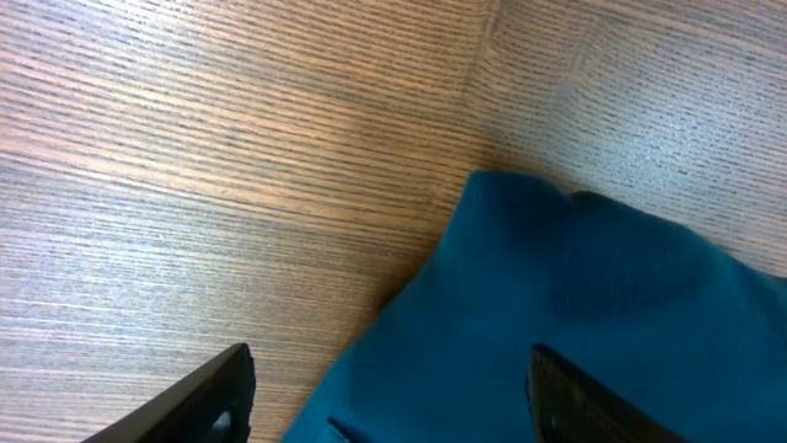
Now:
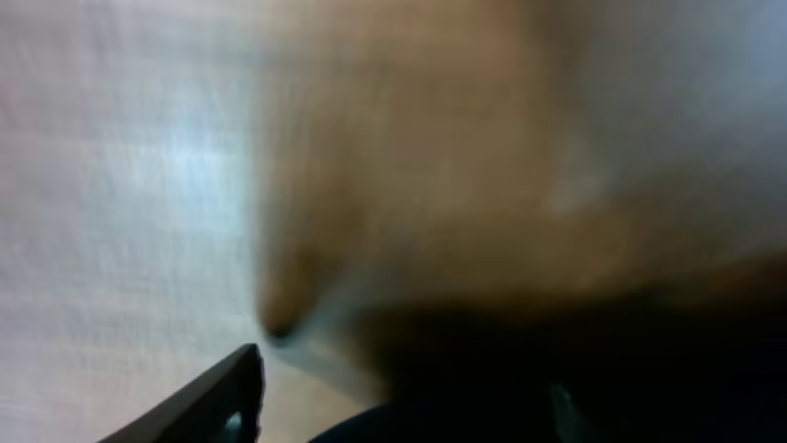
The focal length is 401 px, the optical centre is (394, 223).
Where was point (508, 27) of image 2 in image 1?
[388, 231]
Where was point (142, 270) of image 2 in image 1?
[211, 323]
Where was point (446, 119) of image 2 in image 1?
[368, 258]
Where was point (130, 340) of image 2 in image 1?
[179, 372]
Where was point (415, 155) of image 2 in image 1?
[355, 270]
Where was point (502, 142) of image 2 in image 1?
[388, 266]
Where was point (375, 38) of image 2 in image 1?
[346, 231]
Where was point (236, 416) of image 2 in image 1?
on the gripper
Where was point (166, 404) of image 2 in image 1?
on the gripper
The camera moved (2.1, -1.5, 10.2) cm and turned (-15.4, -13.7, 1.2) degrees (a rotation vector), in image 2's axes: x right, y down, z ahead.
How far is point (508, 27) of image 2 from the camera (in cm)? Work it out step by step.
Match in image 1: (388, 231)
Lens distortion: small
With the camera's turn undone = (388, 231) rotated by (15.4, 13.7, -1.2) degrees = (486, 118)
Shift in y = 118 − 27 = 91 px
Pixels from centre = 118 − 223 = -105 px
Depth = (focal length × move down − pixels from centre × move ahead) / shift = (401 × (-1.5) − (-105) × 10.2) / 91 = (-601.5 − (-1071)) / 91 = 469.5 / 91 = 5.2 cm
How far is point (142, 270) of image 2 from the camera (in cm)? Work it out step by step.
Match in image 1: (211, 323)
Lens distortion: small
With the camera's turn undone = (211, 323) rotated by (15.4, 13.7, -1.2) degrees = (322, 212)
Shift in x = 322 − 142 = 180 px
Pixels from centre = 322 − 394 = -72 px
Depth = (focal length × move right − pixels from centre × move ahead) / shift = (401 × 2.1 − (-72) × 10.2) / 180 = (842.1 − (-734.4)) / 180 = 1576.5 / 180 = 8.8 cm
